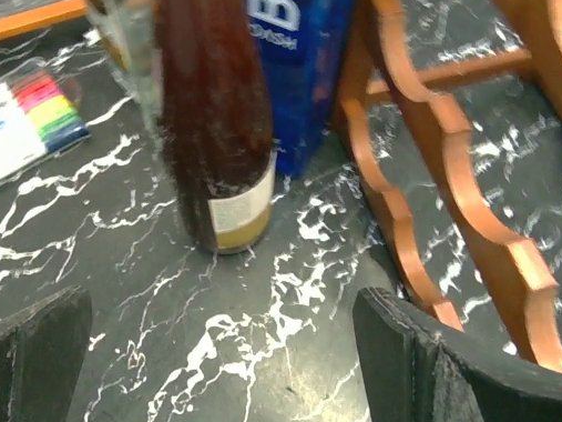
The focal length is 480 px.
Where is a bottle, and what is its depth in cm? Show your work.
Location: (217, 104)
Edges: (160, 113), (269, 105)
Size in pixels = sqrt((269 - 160)^2 + (113 - 105)^2) = 109 px
True size: about 6.0 cm
Distance = focal length * true size / size in pixels = 480 * 6.0 / 109 = 26.4 cm
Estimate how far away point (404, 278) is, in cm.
37.9
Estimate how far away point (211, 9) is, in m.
0.20
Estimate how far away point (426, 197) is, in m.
0.42
